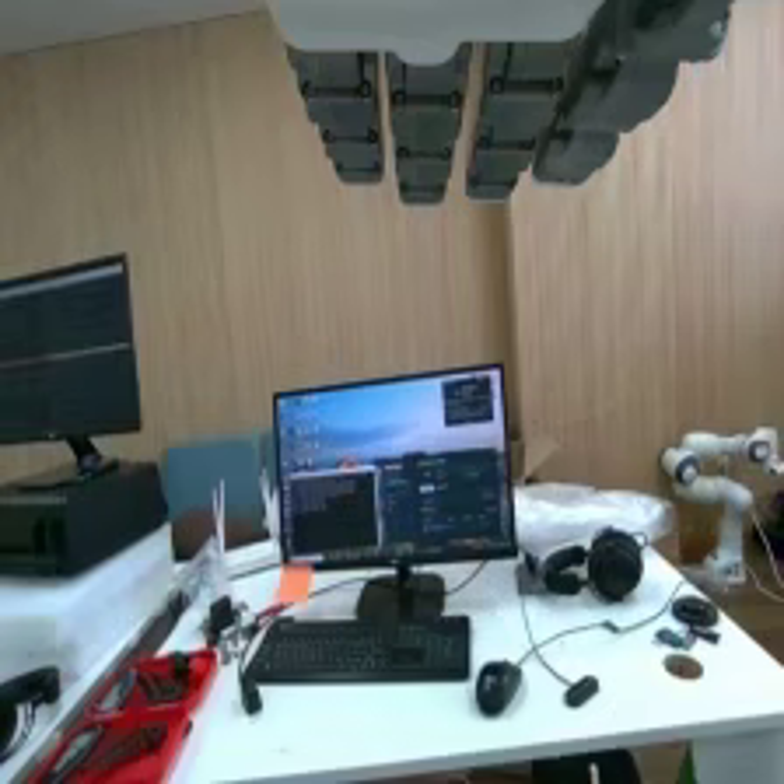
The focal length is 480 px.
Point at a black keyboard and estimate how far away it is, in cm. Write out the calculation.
Position in the image: (292, 652)
Edges: (260, 649), (467, 649)
Span in pixels = 467 - 260 = 207 px
Real span ≈ 42.6 cm
Depth = focal length × real span / span in pixels = 480 × 42.6 / 207 = 98.8 cm
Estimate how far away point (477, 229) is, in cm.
273.2
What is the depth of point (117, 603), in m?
1.129
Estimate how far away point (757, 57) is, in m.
2.541
